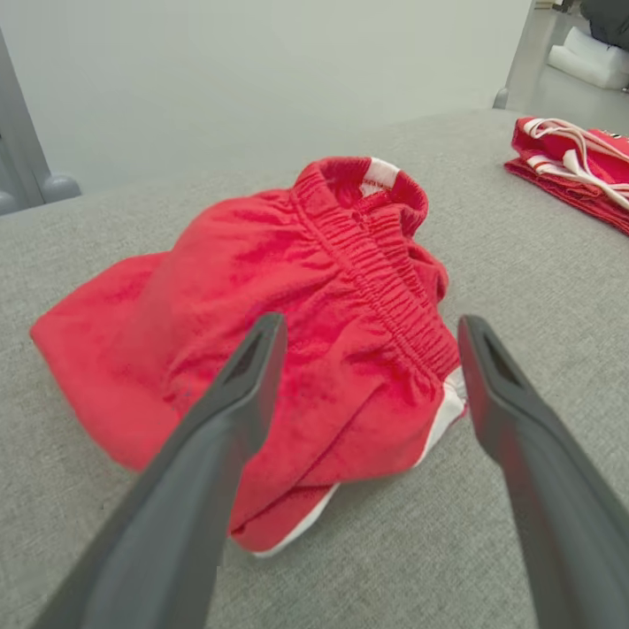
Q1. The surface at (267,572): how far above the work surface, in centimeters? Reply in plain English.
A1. The surface at (267,572) is 0.0cm above the work surface.

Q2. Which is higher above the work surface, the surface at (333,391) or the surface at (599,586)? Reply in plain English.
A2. The one that's higher is the surface at (599,586).

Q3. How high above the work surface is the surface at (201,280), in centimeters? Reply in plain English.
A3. The surface at (201,280) is 7.4cm above the work surface.

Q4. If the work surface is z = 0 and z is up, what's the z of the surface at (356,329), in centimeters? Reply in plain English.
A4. The surface at (356,329) is 6.9cm above the work surface.

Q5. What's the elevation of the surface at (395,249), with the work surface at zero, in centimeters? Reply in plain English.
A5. The surface at (395,249) is 6.4cm above the work surface.

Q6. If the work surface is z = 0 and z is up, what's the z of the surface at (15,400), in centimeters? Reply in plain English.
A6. Measured up from the work surface, the surface at (15,400) is at 0.0cm.

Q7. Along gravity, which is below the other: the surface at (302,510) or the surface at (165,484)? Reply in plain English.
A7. Of the surface at (302,510) and the surface at (165,484), the surface at (302,510) is lower.

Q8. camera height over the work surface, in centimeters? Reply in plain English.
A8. The camera is 16.6cm above the work surface.

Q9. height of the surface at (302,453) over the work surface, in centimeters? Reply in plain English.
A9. Measured up from the work surface, the surface at (302,453) is at 6.0cm.

